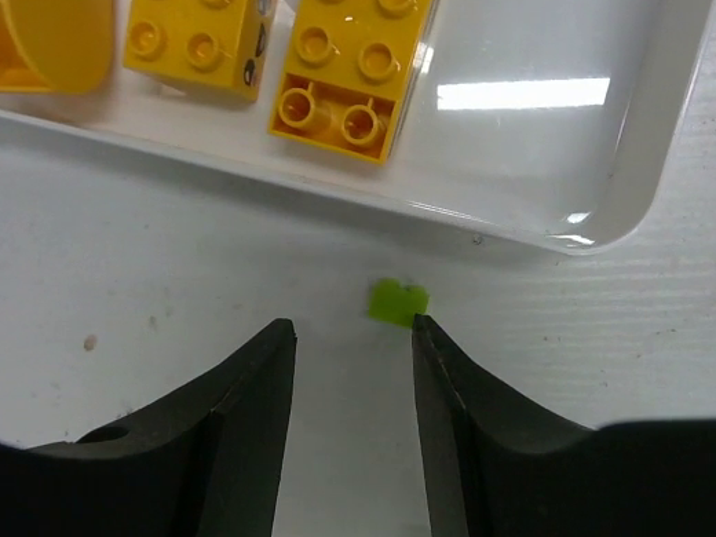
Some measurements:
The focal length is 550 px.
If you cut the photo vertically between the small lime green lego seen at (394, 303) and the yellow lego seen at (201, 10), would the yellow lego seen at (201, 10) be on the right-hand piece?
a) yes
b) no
b)
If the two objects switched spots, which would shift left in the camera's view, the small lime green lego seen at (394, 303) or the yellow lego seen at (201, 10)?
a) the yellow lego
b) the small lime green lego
b)
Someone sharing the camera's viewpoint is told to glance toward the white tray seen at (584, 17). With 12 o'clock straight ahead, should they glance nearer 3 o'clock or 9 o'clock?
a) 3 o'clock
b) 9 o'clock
a)
